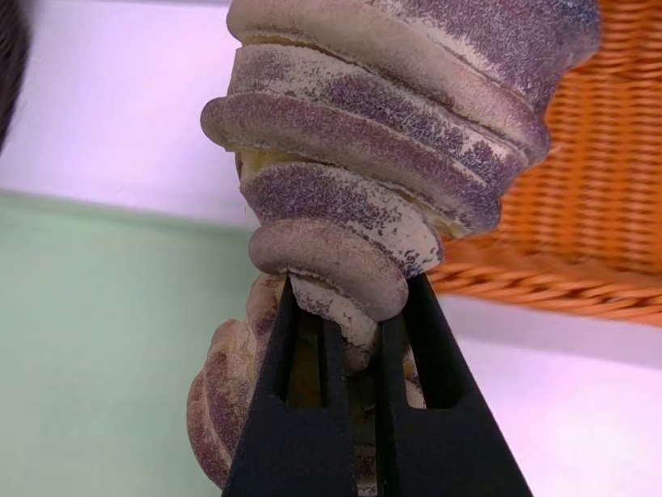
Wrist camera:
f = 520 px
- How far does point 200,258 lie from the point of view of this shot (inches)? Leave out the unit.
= 12.8
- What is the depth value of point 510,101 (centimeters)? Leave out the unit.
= 9.1
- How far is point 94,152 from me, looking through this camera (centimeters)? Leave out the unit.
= 35.9
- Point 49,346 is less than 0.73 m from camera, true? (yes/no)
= Yes.
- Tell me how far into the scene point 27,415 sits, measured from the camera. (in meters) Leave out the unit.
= 0.308
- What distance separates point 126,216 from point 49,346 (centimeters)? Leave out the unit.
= 9.5
